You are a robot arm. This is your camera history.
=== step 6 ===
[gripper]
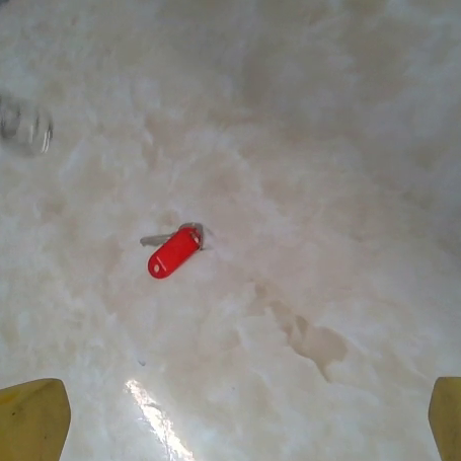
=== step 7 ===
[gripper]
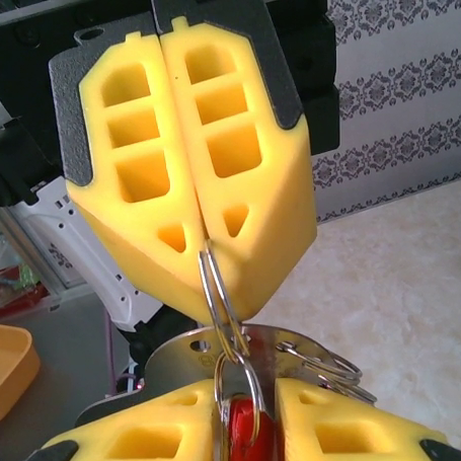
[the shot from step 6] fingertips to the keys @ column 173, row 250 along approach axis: 8.0 in.
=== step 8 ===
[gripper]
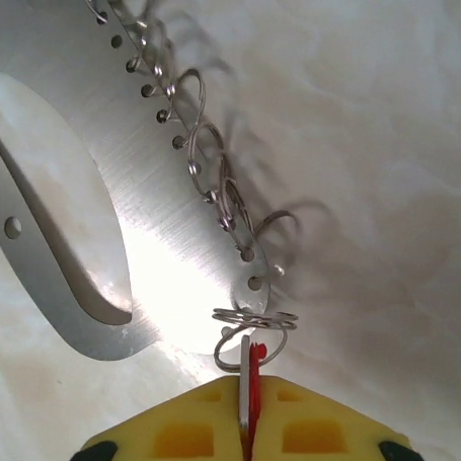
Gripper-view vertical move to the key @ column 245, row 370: Up.
